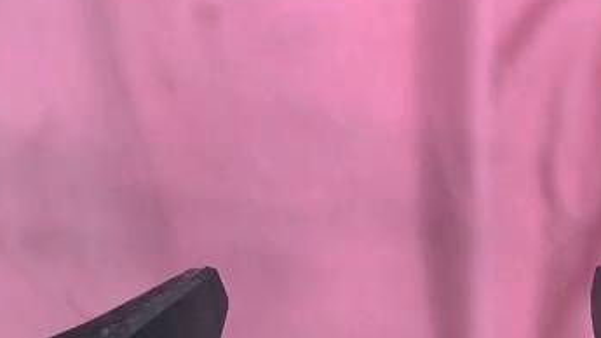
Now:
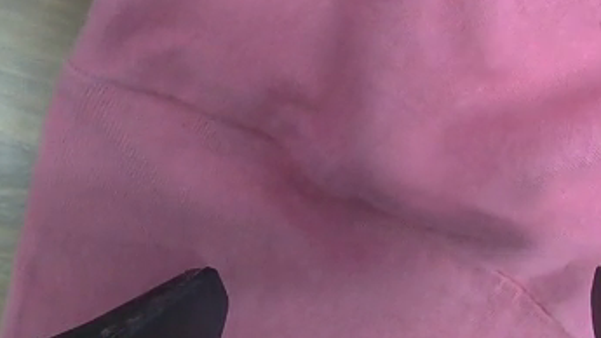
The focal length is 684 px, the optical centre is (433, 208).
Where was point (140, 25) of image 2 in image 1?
out of view
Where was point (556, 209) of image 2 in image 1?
hidden
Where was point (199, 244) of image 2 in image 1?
out of view
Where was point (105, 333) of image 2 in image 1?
on the gripper
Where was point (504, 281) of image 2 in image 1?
out of view
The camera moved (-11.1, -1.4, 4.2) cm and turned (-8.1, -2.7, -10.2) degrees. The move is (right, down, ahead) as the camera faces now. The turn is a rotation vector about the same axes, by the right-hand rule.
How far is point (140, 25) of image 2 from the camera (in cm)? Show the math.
Match in image 1: out of view, so can't triangulate
Depth by eye ≈ 13.5 cm
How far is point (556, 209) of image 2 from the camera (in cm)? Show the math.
Match in image 1: hidden, so can't triangulate
Depth by eye ≈ 18.0 cm
